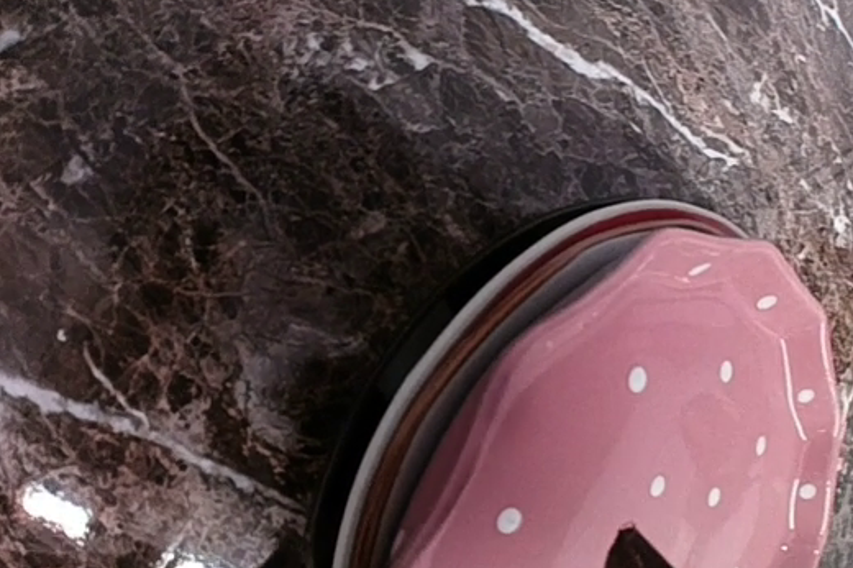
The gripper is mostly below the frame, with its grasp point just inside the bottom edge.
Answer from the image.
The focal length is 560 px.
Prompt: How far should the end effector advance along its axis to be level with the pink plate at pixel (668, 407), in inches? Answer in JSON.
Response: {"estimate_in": 2.1}

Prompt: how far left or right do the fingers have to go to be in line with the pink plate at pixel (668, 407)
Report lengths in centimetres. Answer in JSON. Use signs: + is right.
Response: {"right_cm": 5.8}

